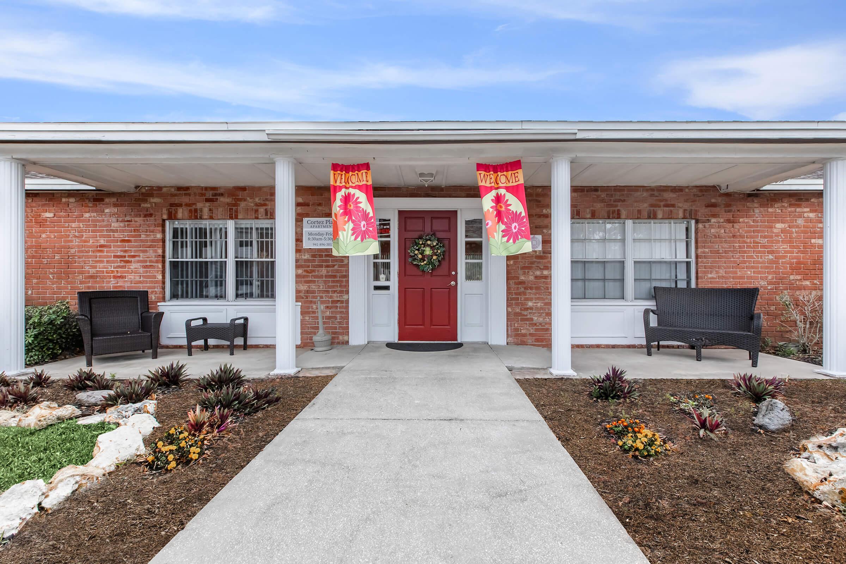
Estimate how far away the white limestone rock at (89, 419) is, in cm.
345.3
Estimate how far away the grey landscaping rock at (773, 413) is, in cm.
322.9
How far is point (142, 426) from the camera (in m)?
3.234
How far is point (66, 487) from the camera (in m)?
2.361
